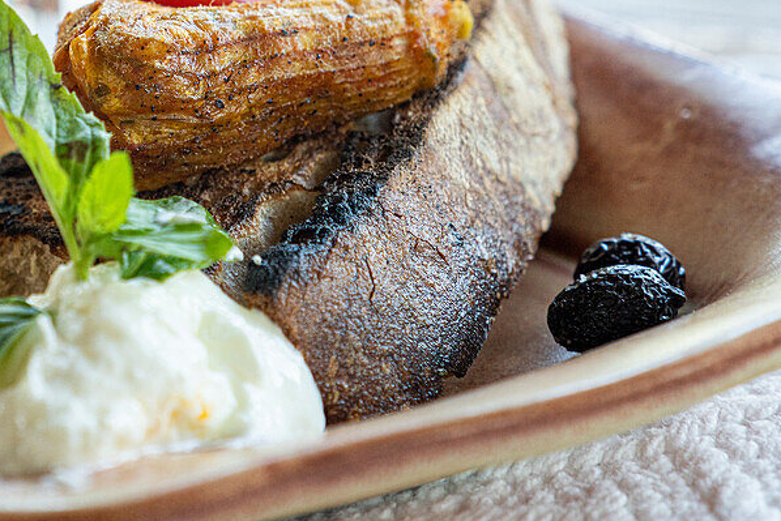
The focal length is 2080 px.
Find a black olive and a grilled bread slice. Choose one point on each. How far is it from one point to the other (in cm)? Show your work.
Black olive: at (611, 306), depth ≈ 35.2 cm
Grilled bread slice: at (365, 186), depth ≈ 35.9 cm
Gap in the image plane ≈ 4.6 cm
Depth gap = 35.9 − 35.2 = 0.7 cm
Distance = √(gap in the image plane² + depth gap²) = √(4.6² + 0.7²) = 4.7 cm
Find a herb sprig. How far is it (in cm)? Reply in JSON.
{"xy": [64, 187], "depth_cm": 32.7}
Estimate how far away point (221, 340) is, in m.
0.322
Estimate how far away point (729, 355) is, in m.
0.302
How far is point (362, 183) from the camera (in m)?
0.359
